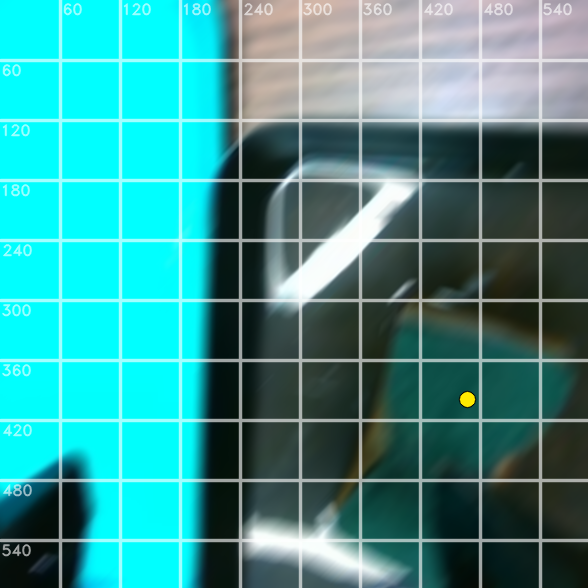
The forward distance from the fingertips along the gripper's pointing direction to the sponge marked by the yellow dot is 7 cm.
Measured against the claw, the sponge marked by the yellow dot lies right.
